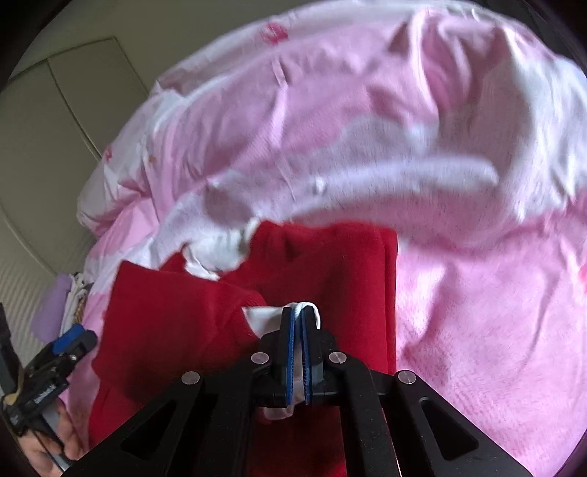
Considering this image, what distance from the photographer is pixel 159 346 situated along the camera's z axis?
14.6 cm

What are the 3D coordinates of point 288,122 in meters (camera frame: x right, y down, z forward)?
(-0.008, -0.124, 0.190)

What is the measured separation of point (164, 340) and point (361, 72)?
11.90 inches

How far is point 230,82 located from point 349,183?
271mm

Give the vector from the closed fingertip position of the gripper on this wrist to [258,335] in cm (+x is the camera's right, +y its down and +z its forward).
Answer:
(-2.5, 1.5, 0.2)

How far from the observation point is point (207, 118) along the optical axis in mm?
297

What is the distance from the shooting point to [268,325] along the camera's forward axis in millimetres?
130

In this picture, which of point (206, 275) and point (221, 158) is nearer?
point (206, 275)

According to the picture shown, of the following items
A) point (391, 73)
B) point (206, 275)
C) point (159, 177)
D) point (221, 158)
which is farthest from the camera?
point (159, 177)

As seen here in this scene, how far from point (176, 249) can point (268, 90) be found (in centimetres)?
23.9

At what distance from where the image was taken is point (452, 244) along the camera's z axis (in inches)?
5.24

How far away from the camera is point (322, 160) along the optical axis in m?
0.189

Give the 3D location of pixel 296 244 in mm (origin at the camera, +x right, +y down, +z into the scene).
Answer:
(0, -6, 168)

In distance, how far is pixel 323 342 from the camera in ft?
0.280

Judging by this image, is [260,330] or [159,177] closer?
[260,330]

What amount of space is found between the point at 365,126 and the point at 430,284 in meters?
0.134

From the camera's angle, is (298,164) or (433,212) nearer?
(433,212)

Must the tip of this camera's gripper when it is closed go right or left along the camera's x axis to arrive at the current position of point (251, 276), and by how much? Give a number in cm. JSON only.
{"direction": "left", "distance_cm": 3.9}

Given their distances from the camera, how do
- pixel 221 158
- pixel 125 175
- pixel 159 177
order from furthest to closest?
pixel 125 175 > pixel 159 177 > pixel 221 158

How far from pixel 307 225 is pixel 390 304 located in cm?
9.9

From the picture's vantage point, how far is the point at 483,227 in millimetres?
111

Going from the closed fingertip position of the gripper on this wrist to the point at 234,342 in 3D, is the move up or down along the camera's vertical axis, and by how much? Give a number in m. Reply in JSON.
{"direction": "down", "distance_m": 0.021}

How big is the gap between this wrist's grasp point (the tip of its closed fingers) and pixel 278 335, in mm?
40

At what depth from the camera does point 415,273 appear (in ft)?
0.458

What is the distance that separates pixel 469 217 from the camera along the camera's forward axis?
115 mm

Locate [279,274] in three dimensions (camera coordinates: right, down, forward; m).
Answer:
(-0.013, 0.016, 0.163)

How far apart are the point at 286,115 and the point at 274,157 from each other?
51 mm
